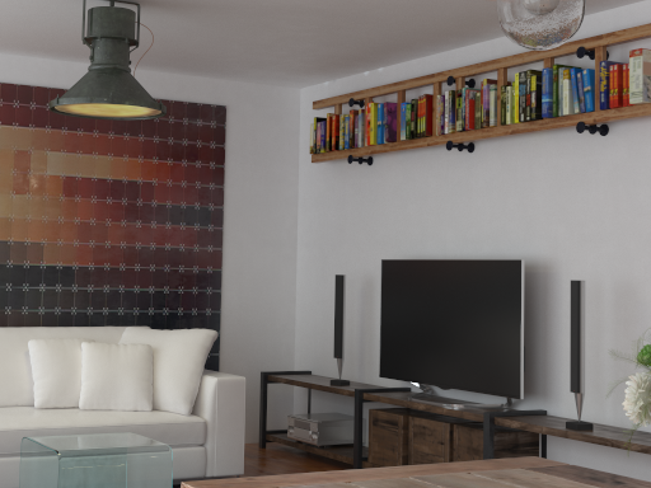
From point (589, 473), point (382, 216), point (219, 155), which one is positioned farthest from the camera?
point (219, 155)

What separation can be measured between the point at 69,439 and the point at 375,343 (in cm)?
242

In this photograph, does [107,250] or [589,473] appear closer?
[589,473]

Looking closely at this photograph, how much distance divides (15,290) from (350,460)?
2304 mm

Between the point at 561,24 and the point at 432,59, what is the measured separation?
473 cm

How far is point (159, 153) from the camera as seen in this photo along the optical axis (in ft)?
24.5

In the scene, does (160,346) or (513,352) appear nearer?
(513,352)

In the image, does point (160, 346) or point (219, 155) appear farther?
point (219, 155)

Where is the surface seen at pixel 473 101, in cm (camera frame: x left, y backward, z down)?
(-81, -623, -79)

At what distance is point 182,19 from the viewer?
5.92 meters

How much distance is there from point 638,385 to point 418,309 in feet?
15.5

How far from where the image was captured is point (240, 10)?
5.70 metres

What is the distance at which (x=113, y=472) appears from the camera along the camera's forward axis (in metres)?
5.09

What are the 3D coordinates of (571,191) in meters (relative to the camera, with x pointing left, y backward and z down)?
(-1.24, -5.79, -0.27)

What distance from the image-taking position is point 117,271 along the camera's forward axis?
7314 millimetres

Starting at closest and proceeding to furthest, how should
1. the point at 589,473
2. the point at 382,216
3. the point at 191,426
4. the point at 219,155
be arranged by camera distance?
the point at 589,473 < the point at 191,426 < the point at 382,216 < the point at 219,155

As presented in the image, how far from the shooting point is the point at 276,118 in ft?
26.2

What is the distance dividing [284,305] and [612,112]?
3.27 meters

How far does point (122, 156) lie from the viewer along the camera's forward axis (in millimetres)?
7338

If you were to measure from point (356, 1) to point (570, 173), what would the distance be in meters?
1.40

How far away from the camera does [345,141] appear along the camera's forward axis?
7.25m

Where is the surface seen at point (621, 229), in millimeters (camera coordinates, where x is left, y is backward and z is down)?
(-1410, -5510, -74)

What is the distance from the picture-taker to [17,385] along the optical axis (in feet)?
19.9
